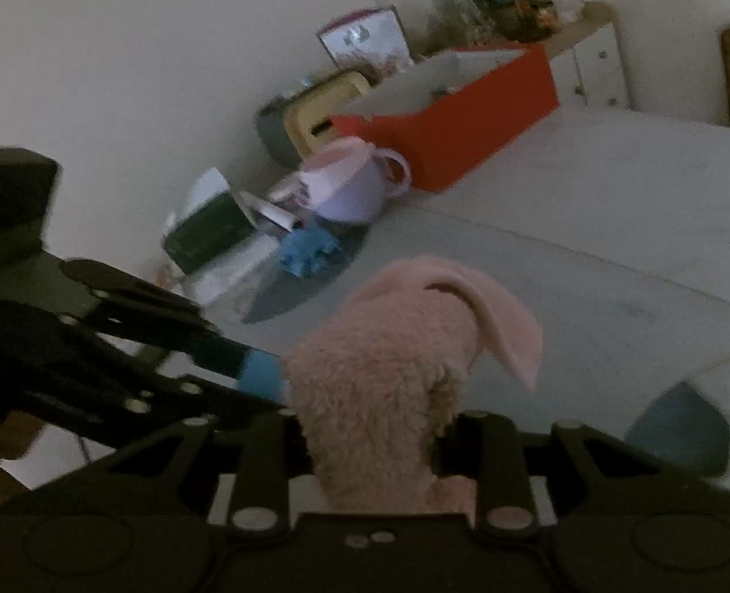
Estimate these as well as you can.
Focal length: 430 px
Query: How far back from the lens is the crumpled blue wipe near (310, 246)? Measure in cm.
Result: The scene depth at the crumpled blue wipe near (310, 246) is 52 centimetres.
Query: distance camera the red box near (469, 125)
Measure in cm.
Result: The camera is separated from the red box near (469, 125) by 51 centimetres.
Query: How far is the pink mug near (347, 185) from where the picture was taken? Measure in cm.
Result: Along the camera's viewing axis, the pink mug near (347, 185) is 49 centimetres out.
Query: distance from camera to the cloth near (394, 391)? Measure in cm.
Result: Along the camera's viewing axis, the cloth near (394, 391) is 9 centimetres out.
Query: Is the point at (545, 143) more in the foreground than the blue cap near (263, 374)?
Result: no
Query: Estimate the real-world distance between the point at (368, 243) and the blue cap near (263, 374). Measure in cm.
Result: The segment joining the point at (368, 243) and the blue cap near (263, 374) has a length of 35 centimetres.
